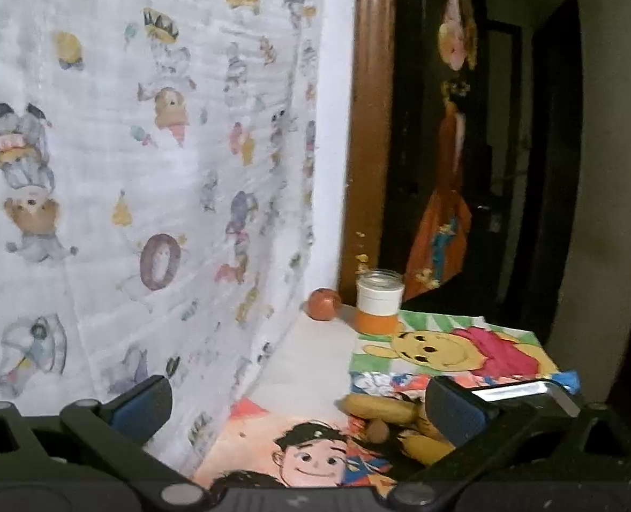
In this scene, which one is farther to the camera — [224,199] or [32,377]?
[224,199]

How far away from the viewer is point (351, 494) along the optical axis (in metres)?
0.056

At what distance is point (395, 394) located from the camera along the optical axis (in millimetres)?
533

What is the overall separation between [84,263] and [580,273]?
6.098 ft

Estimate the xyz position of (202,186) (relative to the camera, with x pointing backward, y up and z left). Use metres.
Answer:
(-0.260, 0.048, 0.076)

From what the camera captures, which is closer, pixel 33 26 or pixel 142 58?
pixel 33 26

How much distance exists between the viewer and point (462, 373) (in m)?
0.591

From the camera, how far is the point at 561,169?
6.991 feet

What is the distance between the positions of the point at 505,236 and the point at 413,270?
5.097 feet

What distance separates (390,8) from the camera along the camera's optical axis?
68.8 cm

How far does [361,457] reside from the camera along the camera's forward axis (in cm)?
39.5

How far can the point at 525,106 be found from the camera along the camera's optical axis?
229.5 centimetres

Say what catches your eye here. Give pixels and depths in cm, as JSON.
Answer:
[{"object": "red-orange apple", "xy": [323, 304], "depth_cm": 75.4}, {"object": "jar", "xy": [379, 300], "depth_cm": 70.1}, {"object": "white tabletop", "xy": [316, 367], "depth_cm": 59.0}, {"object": "printed white cloth", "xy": [81, 153], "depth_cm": 15.6}, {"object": "small brown round fruit", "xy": [378, 430], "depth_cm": 42.0}]

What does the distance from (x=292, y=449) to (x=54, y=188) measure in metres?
0.368

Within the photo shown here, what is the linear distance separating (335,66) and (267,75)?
1.418ft

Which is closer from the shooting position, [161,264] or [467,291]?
[161,264]

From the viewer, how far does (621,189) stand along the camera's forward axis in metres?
1.167

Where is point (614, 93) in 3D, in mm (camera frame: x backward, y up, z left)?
(-1171, 682, -1217)
